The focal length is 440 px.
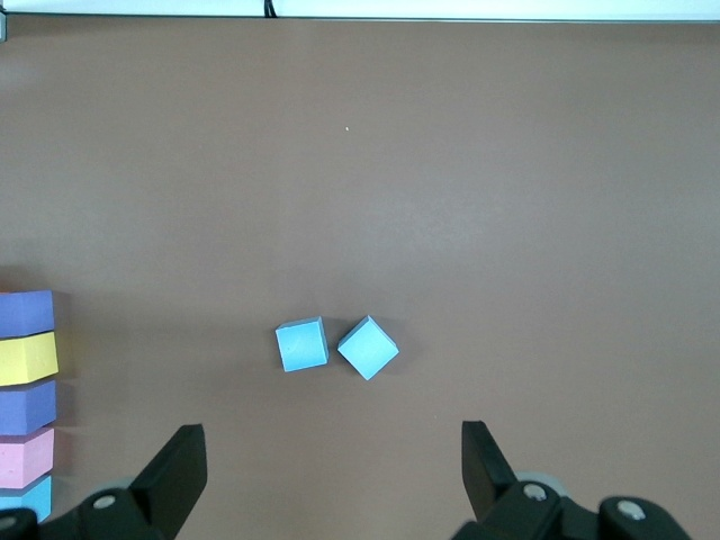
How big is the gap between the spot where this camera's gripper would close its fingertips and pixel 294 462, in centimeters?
55.3

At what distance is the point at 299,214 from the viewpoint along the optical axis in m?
0.646

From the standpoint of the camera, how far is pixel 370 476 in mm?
658

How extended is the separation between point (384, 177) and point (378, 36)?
0.679 feet

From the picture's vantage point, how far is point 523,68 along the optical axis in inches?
25.12

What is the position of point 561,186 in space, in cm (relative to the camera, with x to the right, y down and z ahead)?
(29.6, -12.7, 64.3)

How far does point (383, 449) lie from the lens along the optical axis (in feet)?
2.154

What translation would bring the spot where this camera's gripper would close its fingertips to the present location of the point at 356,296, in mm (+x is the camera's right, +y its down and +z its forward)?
(1, -23, 486)

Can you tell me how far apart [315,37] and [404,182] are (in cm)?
25.1

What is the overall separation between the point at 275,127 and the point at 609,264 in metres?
0.538

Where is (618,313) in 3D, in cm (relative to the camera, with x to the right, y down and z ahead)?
(38.3, 6.2, 64.8)

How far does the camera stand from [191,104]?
0.642m

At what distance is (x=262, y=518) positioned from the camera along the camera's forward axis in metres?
0.660

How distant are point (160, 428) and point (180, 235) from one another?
0.294 meters

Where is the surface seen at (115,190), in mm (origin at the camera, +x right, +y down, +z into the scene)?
(-370, -121, 646)

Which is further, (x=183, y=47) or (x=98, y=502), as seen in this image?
(x=183, y=47)

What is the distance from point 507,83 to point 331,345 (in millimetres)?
469

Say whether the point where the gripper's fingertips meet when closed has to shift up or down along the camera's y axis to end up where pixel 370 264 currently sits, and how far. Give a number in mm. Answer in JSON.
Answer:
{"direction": "up", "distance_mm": 70}

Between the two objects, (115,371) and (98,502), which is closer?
(98,502)

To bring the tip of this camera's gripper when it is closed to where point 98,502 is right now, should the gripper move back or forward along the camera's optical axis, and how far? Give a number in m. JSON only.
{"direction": "back", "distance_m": 0.062}

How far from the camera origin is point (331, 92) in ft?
2.101

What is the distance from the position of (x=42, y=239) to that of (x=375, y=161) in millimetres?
514

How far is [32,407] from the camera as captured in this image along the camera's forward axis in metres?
0.607

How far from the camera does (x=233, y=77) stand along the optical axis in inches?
25.21
